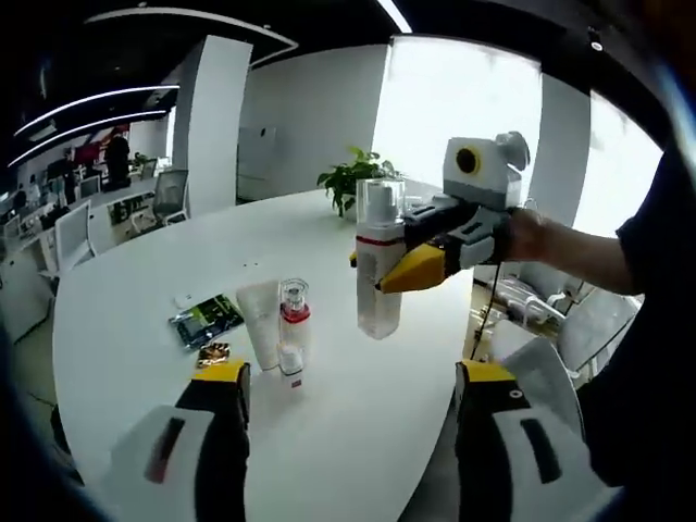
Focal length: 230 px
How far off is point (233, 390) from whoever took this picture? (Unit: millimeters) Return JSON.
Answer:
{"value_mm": 77}
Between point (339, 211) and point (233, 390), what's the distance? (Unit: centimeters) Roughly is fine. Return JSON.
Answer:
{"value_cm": 102}
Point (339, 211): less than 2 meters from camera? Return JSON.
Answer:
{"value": true}
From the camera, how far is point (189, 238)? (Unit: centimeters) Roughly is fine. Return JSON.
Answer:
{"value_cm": 71}
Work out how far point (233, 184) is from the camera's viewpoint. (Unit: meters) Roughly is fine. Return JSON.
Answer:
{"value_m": 2.66}
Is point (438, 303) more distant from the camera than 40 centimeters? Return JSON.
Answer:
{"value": true}
